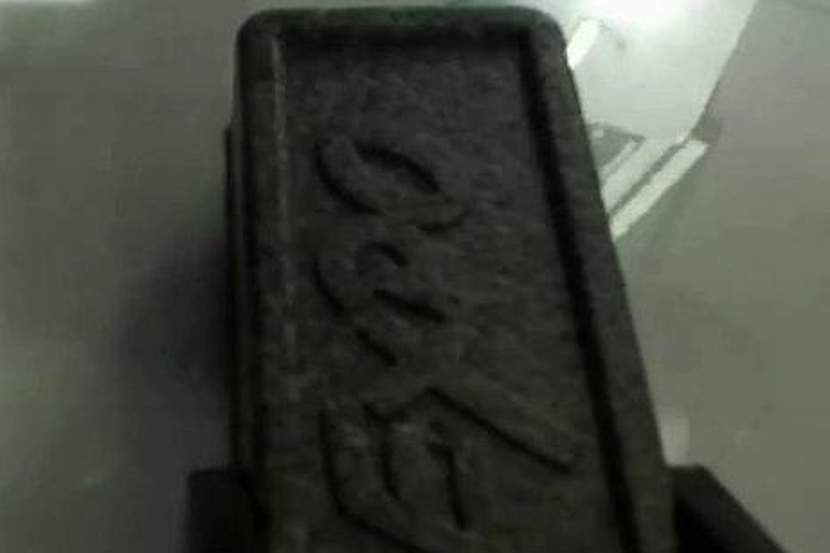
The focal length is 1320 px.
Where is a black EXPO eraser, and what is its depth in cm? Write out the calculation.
Position in the image: (436, 400)
Edges: (236, 458), (645, 385)
Apparent size = sqrt((645 - 236)^2 + (458 - 385)^2) = 415 px
Physical size ≈ 4.8 cm
Distance = focal length * physical size / apparent size = 1320 * 4.8 / 415 = 15.3 cm
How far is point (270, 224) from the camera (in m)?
0.160
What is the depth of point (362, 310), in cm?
15.5
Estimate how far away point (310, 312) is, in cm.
15.4
